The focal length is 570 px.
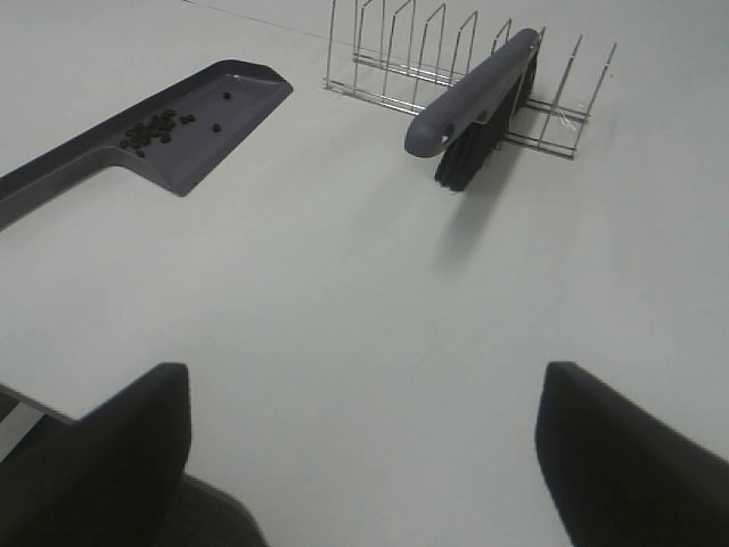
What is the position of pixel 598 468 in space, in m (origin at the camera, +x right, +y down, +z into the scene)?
(0.039, 0.036, 0.096)

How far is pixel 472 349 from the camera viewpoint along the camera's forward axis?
1.447ft

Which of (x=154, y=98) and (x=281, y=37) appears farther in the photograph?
(x=281, y=37)

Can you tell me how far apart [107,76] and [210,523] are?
53.7 centimetres

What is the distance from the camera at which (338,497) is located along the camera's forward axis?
35.7 cm

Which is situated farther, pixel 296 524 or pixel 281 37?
pixel 281 37

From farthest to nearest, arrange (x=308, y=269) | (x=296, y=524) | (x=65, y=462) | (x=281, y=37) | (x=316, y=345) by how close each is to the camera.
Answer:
(x=281, y=37), (x=308, y=269), (x=316, y=345), (x=296, y=524), (x=65, y=462)

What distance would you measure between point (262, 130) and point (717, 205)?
0.478 m

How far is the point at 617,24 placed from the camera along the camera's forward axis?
866 mm

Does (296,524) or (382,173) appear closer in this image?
(296,524)

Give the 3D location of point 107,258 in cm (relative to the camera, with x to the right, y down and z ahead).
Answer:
(-21.5, 0.4, 48.0)

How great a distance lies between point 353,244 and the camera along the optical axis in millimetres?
512

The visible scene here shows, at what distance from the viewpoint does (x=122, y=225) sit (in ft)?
1.669

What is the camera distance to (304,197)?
1.807 feet

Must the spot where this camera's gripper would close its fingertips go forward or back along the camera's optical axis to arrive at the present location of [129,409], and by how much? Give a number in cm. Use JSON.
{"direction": "back", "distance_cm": 2.7}

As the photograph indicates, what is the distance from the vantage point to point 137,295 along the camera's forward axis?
45.5cm

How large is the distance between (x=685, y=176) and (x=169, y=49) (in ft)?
2.051

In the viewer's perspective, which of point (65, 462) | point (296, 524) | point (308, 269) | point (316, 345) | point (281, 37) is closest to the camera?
point (65, 462)

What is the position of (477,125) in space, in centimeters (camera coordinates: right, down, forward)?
(10.7, -12.1, 53.9)

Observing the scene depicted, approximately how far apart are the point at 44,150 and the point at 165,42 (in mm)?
244

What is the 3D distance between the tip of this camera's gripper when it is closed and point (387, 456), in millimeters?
277

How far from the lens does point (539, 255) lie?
51.8 cm

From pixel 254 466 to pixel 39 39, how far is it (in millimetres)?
632

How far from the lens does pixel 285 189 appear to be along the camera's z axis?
55.7 cm

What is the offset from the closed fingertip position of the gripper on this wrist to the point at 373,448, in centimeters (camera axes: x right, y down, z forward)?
(0.5, 9.8, 26.0)

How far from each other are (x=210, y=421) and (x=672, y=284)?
1.318 feet

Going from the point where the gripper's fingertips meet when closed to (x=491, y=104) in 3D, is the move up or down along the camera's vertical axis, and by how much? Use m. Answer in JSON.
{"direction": "up", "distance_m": 0.160}
